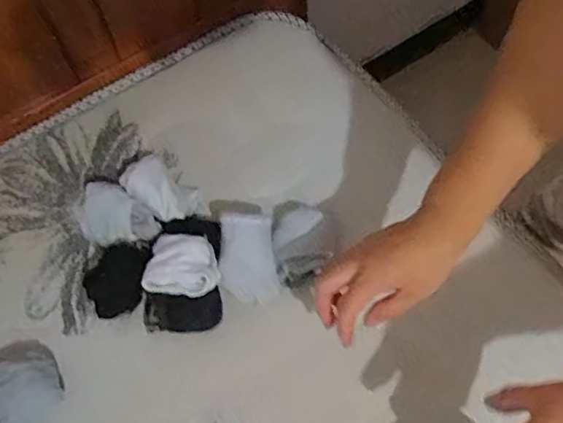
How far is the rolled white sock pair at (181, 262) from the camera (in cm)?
59.2
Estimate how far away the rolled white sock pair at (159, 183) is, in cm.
67.7
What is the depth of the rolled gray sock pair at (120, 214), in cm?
65.3
